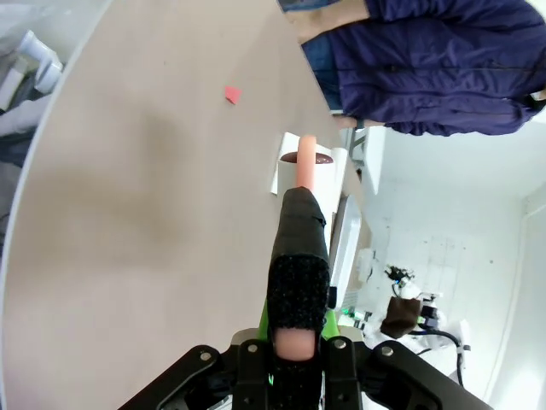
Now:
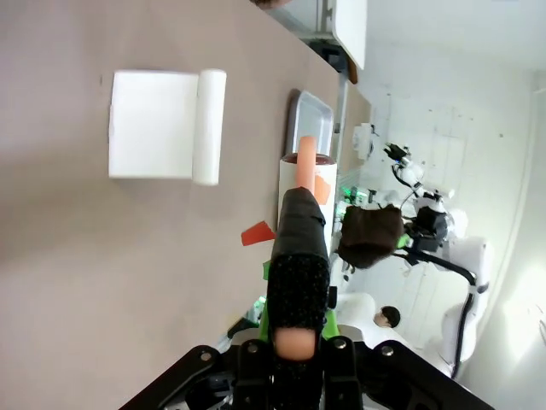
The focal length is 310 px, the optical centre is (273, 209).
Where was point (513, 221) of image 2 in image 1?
[502, 341]
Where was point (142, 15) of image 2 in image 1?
[298, 103]
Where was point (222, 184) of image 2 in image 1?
hidden
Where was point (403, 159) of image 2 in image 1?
[402, 280]
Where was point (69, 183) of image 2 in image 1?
[256, 182]
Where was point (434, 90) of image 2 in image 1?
[431, 222]
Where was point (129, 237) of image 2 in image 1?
[265, 241]
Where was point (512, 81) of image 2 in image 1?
[503, 209]
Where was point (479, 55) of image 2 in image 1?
[473, 187]
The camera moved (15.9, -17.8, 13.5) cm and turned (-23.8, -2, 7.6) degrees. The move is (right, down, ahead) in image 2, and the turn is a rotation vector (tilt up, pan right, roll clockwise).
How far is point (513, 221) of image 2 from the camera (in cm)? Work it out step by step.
Match in image 1: (502, 341)
Lens distortion: too large to triangulate
Depth ≈ 316.7 cm
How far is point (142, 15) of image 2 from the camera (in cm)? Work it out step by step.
Match in image 1: (298, 103)
Lens distortion: too large to triangulate
Depth ≈ 25.9 cm
